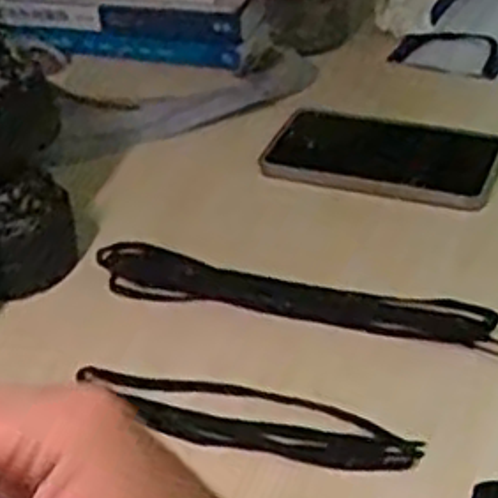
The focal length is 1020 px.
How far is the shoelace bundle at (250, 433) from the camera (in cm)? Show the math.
Endpoints: (77, 378), (403, 438)
True span ~ 16.8 cm
Span in the image = sqrt((403 - 77)**2 + (438 - 378)**2) = 331 px
Depth = focal length * true span / span in the image = 1020 * 16.8 / 331 = 51.8 cm
